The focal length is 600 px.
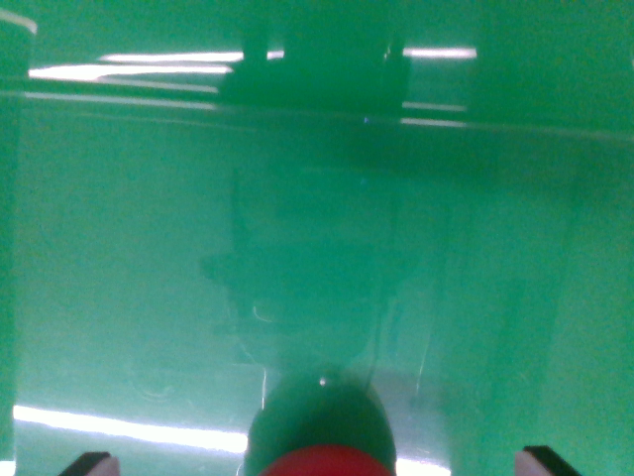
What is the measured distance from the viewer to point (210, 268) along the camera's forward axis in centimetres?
25.7

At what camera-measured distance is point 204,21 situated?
243 millimetres

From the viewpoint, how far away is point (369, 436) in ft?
0.88

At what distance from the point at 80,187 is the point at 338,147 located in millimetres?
107

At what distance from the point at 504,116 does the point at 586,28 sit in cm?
4.7

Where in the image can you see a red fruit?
(322, 463)

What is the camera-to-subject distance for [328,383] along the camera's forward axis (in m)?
0.26

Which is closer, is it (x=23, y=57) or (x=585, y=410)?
(x=23, y=57)

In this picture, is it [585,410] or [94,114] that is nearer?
[94,114]

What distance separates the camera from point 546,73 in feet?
0.82

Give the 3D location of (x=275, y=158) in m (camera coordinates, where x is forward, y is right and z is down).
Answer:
(0.251, -0.019, -0.036)

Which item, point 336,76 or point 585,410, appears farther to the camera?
point 585,410

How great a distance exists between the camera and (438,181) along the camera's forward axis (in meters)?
0.25

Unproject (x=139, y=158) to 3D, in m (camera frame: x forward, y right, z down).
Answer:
(0.250, -0.075, -0.036)

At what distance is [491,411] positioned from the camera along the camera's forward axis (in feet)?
0.88

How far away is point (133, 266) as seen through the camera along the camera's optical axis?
25.6 centimetres

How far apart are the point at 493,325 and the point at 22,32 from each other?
0.748 feet
